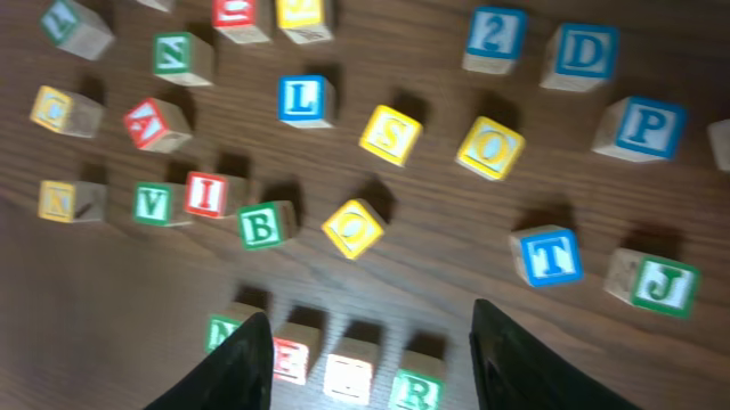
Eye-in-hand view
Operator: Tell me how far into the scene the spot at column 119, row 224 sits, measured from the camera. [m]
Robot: ~0.313 m
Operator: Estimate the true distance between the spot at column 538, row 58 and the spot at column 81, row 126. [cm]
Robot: ~35.4 cm
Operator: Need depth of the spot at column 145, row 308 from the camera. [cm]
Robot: ~31.1 cm
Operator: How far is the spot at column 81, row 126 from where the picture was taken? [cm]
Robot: ~30.0 cm
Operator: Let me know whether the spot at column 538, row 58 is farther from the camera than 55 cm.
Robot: no
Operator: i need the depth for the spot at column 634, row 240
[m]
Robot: ~0.238 m
